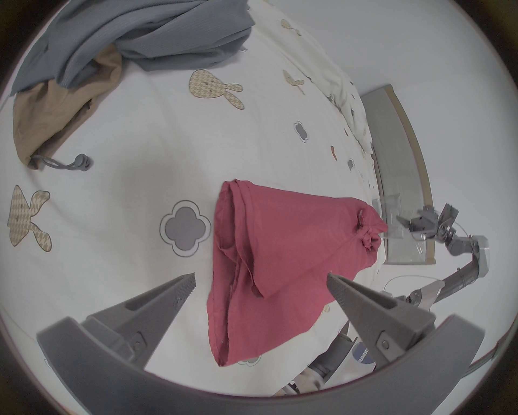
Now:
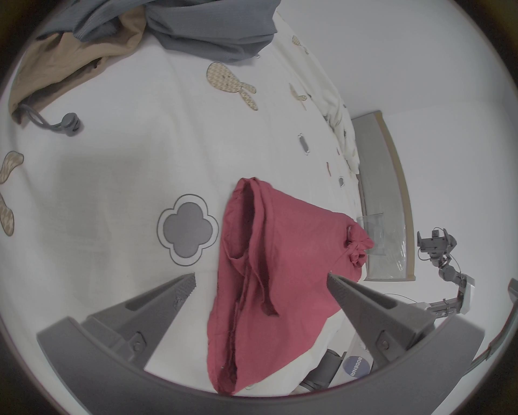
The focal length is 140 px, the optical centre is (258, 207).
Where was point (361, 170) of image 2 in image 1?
[375, 149]
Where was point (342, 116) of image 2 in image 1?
[348, 95]
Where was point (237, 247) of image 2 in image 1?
[228, 239]
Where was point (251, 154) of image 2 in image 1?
[239, 154]
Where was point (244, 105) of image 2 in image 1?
[229, 107]
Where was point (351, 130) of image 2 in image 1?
[360, 108]
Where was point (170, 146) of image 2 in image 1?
[163, 163]
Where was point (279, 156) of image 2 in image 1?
[270, 150]
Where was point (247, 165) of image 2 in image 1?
[235, 165]
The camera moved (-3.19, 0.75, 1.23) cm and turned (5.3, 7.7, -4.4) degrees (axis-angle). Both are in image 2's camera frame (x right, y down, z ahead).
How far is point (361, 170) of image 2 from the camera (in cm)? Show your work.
Match in image 1: (375, 149)
Lens distortion: too large to triangulate
Depth by eye ≈ 103.2 cm
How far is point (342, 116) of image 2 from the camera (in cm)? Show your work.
Match in image 1: (348, 95)
Lens distortion: too large to triangulate
Depth by eye ≈ 50.0 cm
